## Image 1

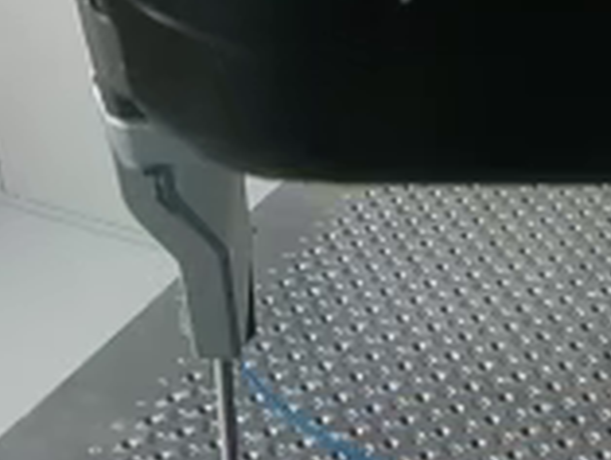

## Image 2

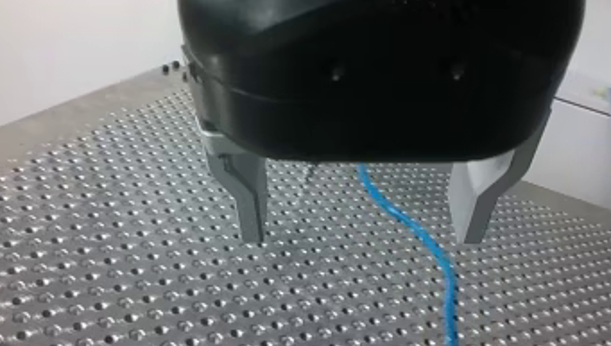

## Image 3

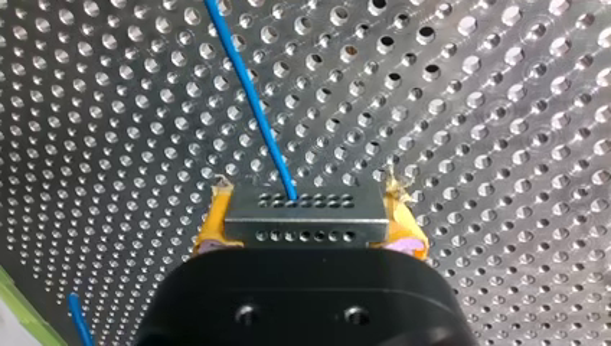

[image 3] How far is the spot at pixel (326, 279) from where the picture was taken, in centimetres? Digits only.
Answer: 7.9
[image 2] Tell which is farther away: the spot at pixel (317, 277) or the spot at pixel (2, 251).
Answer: spot at pixel (317, 277)
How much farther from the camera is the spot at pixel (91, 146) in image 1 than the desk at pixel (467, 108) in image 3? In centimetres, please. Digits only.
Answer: 171.0
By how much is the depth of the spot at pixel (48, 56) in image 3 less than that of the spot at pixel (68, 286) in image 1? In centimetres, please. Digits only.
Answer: 163.7
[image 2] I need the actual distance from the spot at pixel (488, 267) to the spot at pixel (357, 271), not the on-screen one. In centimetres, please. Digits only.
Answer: 13.5
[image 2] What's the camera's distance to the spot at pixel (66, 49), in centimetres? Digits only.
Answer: 135.5
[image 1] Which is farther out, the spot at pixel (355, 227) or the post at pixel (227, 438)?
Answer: spot at pixel (355, 227)
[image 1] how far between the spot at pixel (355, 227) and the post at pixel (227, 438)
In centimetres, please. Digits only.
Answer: 26.1
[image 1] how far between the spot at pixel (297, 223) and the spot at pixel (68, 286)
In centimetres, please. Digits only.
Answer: 119.8
